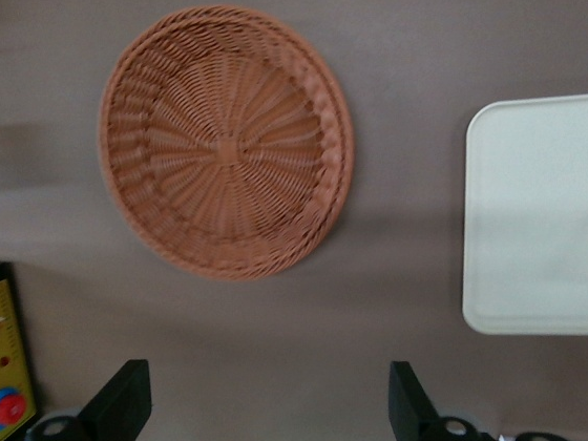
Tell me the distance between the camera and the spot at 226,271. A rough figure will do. That's 48 centimeters.
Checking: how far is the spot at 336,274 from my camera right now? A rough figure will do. 51 centimeters, roughly.
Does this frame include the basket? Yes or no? Yes
